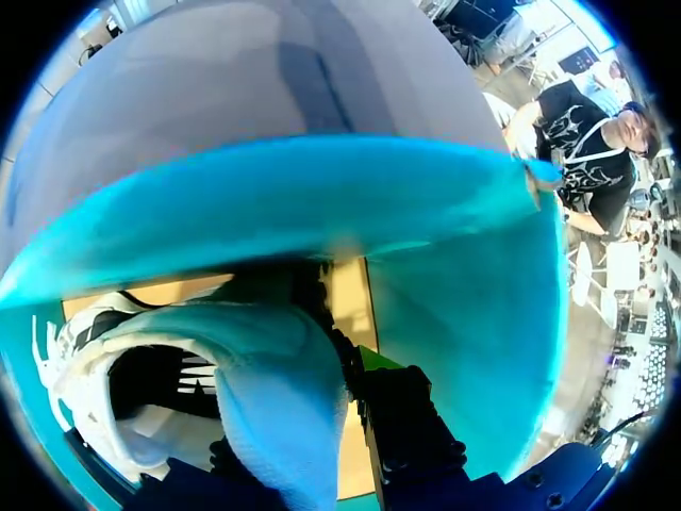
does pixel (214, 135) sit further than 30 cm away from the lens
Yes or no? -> No
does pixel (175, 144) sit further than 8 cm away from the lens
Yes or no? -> Yes
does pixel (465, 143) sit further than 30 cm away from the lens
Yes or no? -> No
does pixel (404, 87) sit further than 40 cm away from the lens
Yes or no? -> No
